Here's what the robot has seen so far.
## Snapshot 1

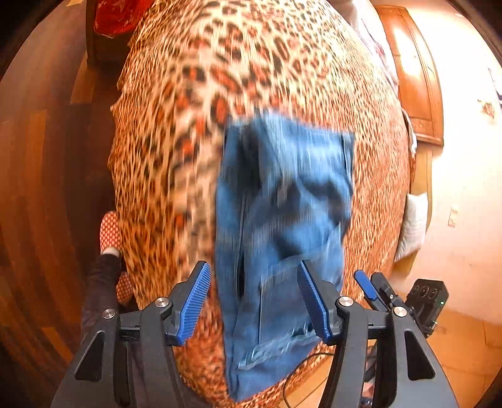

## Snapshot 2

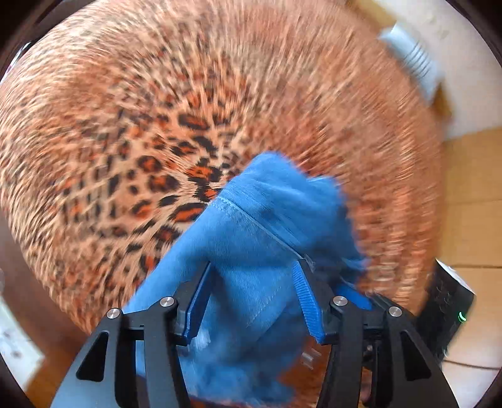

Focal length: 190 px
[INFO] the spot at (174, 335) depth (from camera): 2.5 inches
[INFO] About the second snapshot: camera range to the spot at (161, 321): 2.5 inches
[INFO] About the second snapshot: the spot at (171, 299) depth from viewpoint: 3.0 inches
